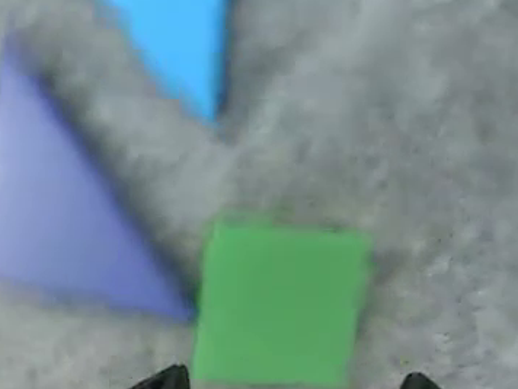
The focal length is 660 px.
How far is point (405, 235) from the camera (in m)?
0.15
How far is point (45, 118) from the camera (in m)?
0.13
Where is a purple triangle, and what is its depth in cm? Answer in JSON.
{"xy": [60, 213], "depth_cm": 13.5}
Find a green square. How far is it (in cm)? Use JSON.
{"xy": [281, 300], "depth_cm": 14.1}
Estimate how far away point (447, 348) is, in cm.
16.2
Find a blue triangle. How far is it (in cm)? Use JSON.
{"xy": [159, 9], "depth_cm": 12.7}
